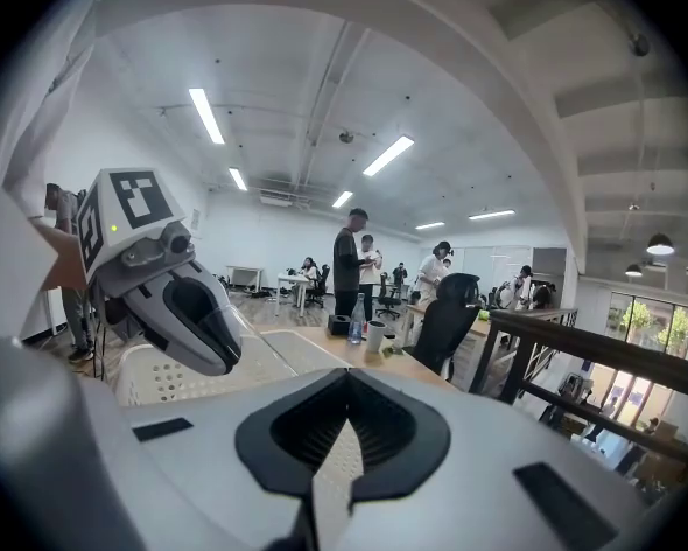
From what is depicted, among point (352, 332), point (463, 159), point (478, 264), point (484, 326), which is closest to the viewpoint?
point (352, 332)

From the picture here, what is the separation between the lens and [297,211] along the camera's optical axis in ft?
18.141

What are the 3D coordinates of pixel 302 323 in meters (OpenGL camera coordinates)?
(-0.772, -0.897, -3.157)

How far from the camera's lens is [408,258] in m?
5.862

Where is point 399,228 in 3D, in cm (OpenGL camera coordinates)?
(191.1, 164.8, -584.5)

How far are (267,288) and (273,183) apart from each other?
10.639 feet

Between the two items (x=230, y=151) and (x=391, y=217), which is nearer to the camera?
(x=230, y=151)

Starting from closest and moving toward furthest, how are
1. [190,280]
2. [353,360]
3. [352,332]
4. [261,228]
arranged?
[190,280]
[353,360]
[352,332]
[261,228]

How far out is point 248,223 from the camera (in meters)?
5.189

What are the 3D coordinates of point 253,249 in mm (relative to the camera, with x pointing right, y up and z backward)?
(-2889, 852, -5280)

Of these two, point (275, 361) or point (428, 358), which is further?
point (428, 358)

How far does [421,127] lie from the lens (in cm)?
229.7

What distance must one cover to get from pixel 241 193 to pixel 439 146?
5.614 metres

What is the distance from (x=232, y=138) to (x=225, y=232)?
3.079 m

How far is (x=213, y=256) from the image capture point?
4.925m

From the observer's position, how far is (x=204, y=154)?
3090 mm

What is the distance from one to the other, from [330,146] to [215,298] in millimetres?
4022

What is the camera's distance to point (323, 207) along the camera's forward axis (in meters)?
5.658

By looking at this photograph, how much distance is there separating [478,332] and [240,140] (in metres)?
4.821

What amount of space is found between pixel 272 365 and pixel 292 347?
16.0cm

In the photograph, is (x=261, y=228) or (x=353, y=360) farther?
(x=261, y=228)

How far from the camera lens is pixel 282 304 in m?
4.243

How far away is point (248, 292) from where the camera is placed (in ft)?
16.006
